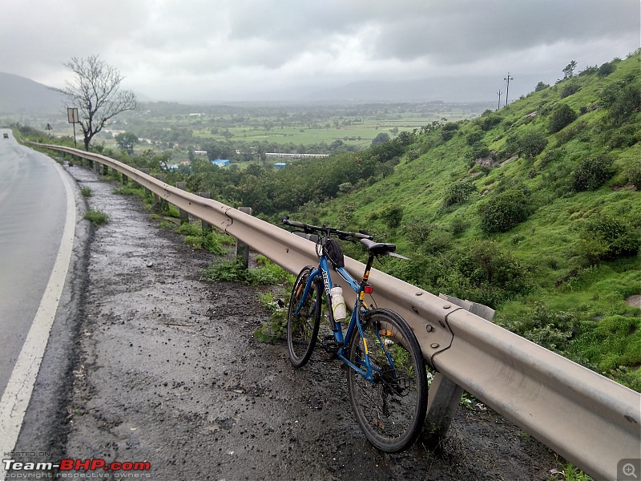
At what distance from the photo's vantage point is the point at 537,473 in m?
2.59

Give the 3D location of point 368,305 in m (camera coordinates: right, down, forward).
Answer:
(0.37, 0.49, 3.45)

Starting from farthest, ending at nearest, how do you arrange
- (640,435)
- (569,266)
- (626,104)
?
(626,104) > (569,266) > (640,435)

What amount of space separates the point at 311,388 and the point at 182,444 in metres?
1.00

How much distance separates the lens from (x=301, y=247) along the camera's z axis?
167 inches

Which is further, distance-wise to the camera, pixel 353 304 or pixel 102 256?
pixel 102 256

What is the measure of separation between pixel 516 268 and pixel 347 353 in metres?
14.9

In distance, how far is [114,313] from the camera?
4324mm

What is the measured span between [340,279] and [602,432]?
2.10 metres

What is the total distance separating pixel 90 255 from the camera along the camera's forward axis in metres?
6.38

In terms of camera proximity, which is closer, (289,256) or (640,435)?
(640,435)

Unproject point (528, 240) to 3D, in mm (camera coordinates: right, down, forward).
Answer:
(10212, -20, 22172)

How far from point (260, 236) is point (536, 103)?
67.8 m

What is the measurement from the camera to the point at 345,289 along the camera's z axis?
141 inches

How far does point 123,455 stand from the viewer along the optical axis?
7.88 feet

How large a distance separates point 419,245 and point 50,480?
26211 millimetres

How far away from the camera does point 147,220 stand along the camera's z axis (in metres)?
9.45

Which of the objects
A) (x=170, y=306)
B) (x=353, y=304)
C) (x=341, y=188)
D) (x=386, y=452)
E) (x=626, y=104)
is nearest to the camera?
(x=386, y=452)

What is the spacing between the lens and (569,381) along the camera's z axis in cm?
184

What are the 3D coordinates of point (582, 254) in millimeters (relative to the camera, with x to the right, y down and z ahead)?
(9136, 490, 15766)

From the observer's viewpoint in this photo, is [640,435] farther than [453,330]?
No

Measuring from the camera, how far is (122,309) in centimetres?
446

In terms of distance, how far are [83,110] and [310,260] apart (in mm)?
38761
